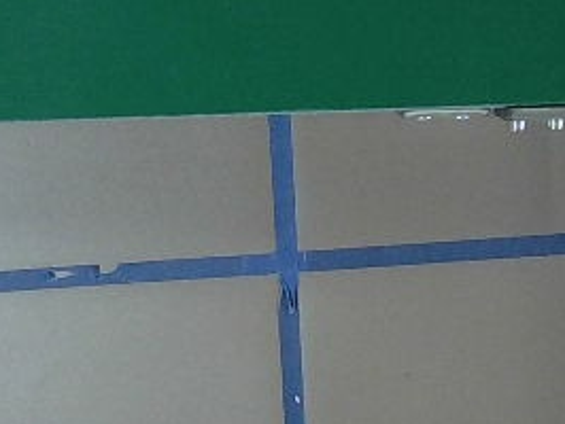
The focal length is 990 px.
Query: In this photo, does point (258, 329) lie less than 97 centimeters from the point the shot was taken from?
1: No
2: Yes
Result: 2
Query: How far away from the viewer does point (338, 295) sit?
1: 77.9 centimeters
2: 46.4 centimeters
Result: 2
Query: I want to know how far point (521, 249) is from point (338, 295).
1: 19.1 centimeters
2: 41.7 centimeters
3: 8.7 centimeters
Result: 3
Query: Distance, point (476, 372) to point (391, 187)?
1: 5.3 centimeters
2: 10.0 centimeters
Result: 2
